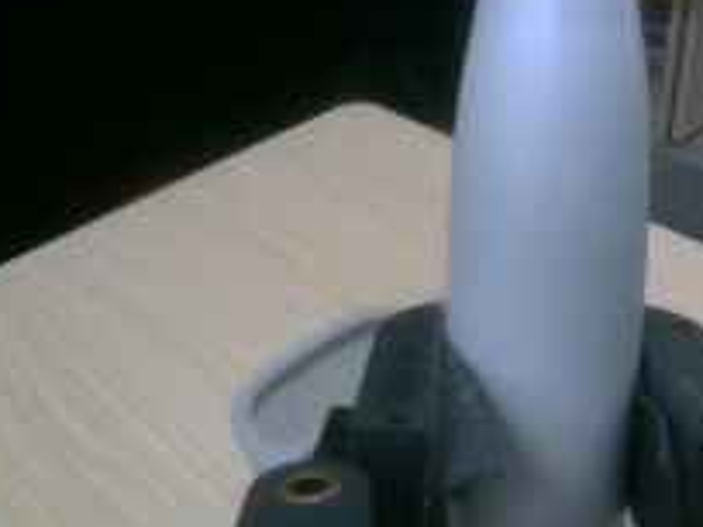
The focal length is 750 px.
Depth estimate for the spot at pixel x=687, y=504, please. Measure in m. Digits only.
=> 0.071
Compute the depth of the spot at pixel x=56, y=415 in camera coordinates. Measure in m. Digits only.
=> 0.406
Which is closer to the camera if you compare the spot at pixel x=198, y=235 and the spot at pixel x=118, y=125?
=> spot at pixel x=198, y=235
